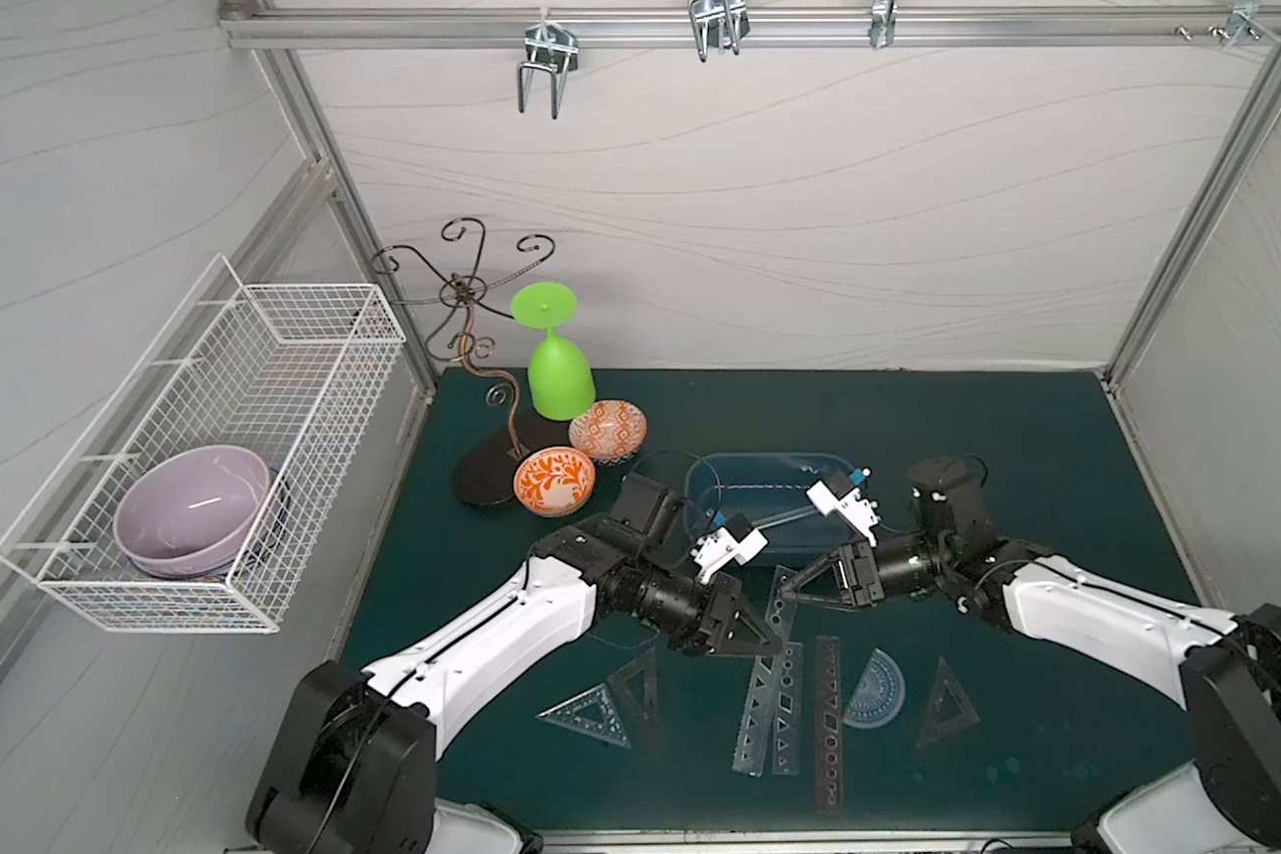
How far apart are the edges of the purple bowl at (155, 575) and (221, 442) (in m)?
0.12
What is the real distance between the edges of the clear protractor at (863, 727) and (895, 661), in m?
0.09
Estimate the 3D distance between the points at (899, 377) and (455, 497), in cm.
74.8
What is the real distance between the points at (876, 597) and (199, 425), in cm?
68.0
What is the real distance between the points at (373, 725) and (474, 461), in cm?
71.0
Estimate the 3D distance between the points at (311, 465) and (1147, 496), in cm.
107.9
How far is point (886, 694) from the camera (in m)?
0.89
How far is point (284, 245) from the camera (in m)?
0.84
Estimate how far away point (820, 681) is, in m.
0.91
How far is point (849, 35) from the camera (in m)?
0.81
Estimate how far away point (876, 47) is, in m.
0.80
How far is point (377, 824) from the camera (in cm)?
41.8
